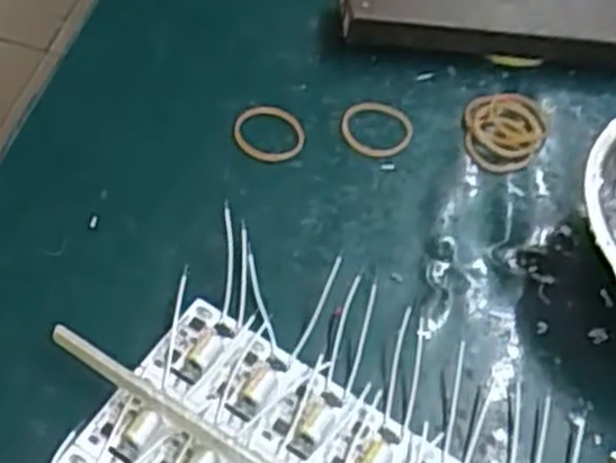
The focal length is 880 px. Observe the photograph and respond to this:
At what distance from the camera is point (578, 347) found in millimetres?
335

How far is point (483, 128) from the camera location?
1.276ft

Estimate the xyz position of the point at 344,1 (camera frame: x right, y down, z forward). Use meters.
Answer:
(0.016, -0.105, 0.411)

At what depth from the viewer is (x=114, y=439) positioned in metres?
0.282

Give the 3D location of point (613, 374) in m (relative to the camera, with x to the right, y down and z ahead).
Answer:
(0.110, 0.052, 0.330)

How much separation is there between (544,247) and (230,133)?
5.33 inches

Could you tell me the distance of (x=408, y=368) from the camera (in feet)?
1.023

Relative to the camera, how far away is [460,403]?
310 mm

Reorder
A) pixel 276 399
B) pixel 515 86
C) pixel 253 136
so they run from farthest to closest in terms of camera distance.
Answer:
pixel 515 86 > pixel 253 136 > pixel 276 399

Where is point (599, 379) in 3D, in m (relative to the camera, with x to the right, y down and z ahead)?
(0.104, 0.053, 0.328)

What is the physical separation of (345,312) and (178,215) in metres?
0.075

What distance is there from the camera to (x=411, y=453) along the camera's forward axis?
0.294 metres

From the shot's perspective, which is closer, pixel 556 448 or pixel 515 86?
pixel 556 448

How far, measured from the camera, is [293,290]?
0.329m

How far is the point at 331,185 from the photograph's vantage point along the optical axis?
0.361 m

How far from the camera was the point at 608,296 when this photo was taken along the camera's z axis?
34.7cm

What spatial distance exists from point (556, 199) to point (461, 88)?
68 mm

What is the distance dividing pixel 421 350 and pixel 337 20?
16.9 cm

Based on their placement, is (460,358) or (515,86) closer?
(460,358)

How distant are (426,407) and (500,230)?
0.088 metres

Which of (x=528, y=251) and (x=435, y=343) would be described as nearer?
(x=435, y=343)

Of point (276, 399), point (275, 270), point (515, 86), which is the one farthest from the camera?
point (515, 86)

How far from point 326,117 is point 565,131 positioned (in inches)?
4.13
